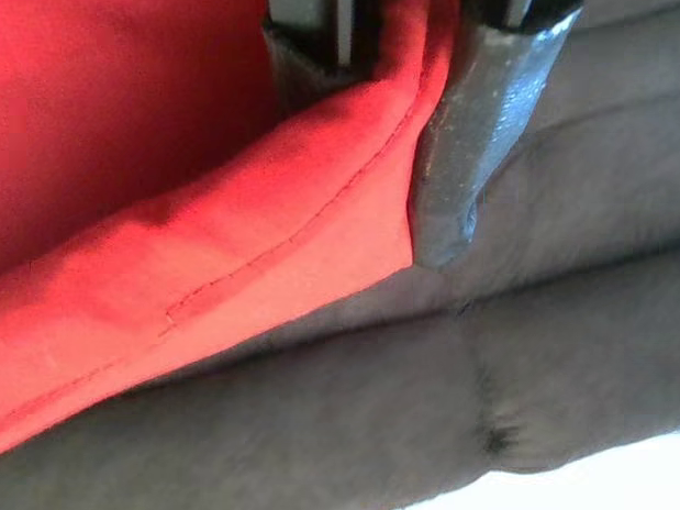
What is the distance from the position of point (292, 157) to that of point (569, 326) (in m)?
0.551

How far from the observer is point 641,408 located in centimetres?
49.4

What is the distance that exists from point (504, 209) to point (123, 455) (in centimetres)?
54.0

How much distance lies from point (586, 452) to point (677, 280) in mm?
240

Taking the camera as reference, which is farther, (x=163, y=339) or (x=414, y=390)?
(x=414, y=390)

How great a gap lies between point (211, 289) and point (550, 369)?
0.533 meters

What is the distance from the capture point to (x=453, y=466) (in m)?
0.496

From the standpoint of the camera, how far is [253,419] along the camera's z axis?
47.8cm

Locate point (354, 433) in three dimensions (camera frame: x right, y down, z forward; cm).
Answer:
(1.6, 19.9, 47.8)

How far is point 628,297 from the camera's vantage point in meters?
0.523

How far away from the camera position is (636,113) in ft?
1.878

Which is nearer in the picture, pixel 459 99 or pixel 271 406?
pixel 459 99

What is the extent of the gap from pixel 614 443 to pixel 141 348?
0.613 meters

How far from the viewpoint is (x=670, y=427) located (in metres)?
0.507

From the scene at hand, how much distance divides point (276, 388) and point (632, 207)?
0.508m

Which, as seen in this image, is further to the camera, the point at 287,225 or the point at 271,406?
the point at 271,406

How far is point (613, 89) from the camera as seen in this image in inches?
22.68

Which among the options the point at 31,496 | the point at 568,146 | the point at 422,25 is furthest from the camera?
the point at 568,146

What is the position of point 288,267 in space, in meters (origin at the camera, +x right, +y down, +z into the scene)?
(-0.008, 0.002, 0.065)

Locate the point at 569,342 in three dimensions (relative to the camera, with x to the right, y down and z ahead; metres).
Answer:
(0.274, 0.105, 0.510)

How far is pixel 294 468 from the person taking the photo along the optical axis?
1.522ft

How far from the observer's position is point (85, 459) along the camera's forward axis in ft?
1.524

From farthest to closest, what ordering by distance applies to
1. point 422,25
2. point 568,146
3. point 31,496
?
point 568,146, point 31,496, point 422,25
